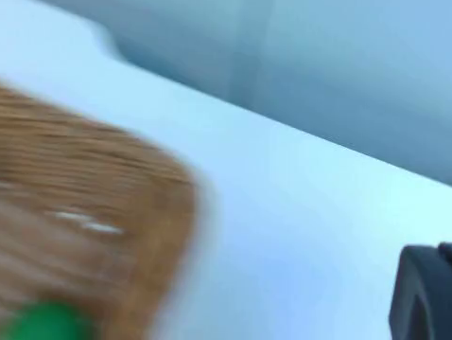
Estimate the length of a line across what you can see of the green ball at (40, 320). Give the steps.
True span ≈ 5.0 cm
Edge pixels: (12, 320), (91, 320)
Span in pixels = 91 - 12 = 79 px
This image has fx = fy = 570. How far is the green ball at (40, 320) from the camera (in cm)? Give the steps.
Distance from the camera = focal length · true span / span in pixels = 570 · 5.0 / 79 = 36.1 cm
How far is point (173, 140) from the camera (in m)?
0.496
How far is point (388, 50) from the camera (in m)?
0.479
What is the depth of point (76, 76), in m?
0.530
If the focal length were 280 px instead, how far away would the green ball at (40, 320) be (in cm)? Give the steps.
Distance from the camera = focal length · true span / span in pixels = 280 · 5.0 / 79 = 17.7 cm
